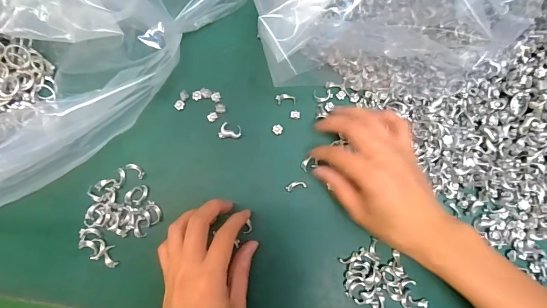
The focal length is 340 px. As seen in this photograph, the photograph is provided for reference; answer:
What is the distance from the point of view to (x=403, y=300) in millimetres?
309

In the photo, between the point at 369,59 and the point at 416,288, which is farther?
the point at 369,59

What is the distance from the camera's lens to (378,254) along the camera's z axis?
31.6 centimetres

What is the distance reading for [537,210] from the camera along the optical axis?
0.323 meters

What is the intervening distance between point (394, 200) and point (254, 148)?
0.139m

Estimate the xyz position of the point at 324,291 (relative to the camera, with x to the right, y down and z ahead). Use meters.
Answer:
(0.048, 0.129, 0.315)

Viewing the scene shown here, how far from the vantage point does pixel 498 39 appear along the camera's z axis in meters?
0.328

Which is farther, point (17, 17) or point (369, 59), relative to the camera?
point (369, 59)

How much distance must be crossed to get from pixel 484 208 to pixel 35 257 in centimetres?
42.4

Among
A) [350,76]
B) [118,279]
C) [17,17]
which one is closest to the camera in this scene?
[17,17]

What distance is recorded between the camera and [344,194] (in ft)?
0.944

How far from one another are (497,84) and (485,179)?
0.096m

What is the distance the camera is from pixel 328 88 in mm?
342

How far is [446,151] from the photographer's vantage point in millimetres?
326

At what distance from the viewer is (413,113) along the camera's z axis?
1.079ft

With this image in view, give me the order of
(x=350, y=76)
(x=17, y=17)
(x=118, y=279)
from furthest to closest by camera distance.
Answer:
(x=350, y=76) > (x=118, y=279) > (x=17, y=17)

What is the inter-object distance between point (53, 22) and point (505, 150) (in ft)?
1.308

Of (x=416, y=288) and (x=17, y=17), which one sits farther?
(x=416, y=288)

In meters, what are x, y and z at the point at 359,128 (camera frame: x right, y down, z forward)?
(0.071, -0.021, 0.277)

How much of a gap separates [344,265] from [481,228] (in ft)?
0.452

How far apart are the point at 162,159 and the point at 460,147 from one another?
291mm

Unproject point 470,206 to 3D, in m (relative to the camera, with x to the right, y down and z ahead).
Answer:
(0.190, 0.051, 0.324)

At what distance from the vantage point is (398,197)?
255 mm
